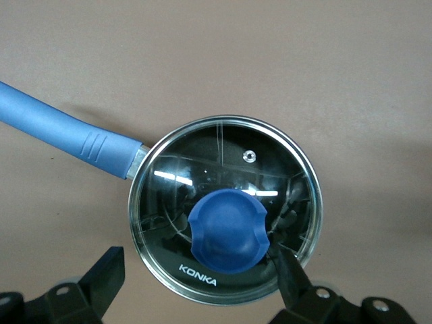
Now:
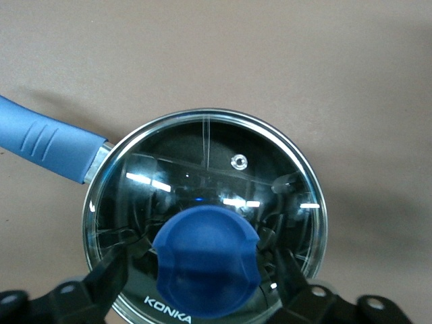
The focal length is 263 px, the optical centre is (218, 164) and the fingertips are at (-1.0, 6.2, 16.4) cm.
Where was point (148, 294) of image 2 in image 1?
[182, 263]
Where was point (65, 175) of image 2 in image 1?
[112, 173]
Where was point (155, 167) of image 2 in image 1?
[178, 164]
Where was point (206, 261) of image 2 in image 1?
[227, 229]
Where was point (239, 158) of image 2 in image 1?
[249, 153]
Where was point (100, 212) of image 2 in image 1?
[140, 202]
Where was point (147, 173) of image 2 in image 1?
[172, 170]
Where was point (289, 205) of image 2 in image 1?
[291, 191]
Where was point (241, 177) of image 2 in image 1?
[251, 171]
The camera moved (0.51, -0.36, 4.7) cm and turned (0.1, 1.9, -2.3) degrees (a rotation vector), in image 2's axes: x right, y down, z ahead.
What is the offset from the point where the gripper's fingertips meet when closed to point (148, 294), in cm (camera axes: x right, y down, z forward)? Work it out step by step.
Same point in image 1: (182, 263)
Lens distortion: small
With the camera's turn undone = (182, 263) rotated by (-0.1, -1.9, 2.3) degrees = (169, 262)
Parallax in y = 262 - 294 = -32 px
Pixels from centre = 262 - 164 = 98 px
Depth = (focal length * move down - pixels from centre * move ahead) / parallax = (263 * (-0.36) - 98 * 4.7) / (-32) = (-94.68 - 460.6) / (-32) = -555.28 / (-32) = 17.4 cm
Right of the camera = (x - centre x) * depth / focal length = (148 - 218) * 17.4 / 263 = -4.6 cm
Down from the camera = (y - centre y) * depth / focal length = (294 - 164) * 17.4 / 263 = 8.6 cm
Offset = (right, down, depth) - fingertips = (-4.6, 8.6, 17.4) - (-1.0, 6.2, 16.4) = (-3.6, 2.4, 1.0) cm
Between the fingers? no
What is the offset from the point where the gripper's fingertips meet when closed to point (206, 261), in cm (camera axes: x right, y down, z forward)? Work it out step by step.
Same point in image 1: (227, 229)
Lens distortion: small
With the camera's turn undone = (227, 229) rotated by (-0.1, -1.9, 2.3) degrees = (216, 230)
Parallax in y = 230 - 261 = -31 px
Pixels from centre = 230 - 164 = 66 px
Depth = (focal length * move down - pixels from centre * move ahead) / parallax = (263 * (-0.36) - 66 * 4.7) / (-31) = (-94.68 - 310.2) / (-31) = -404.88 / (-31) = 13.1 cm
Right of the camera = (x - centre x) * depth / focal length = (206 - 218) * 13.1 / 263 = -0.6 cm
Down from the camera = (y - centre y) * depth / focal length = (261 - 164) * 13.1 / 263 = 4.8 cm
Offset = (right, down, depth) - fingertips = (-0.6, 4.8, 13.1) - (-1.0, 6.2, 16.4) = (0.4, -1.4, -3.3) cm
Between the fingers? maybe
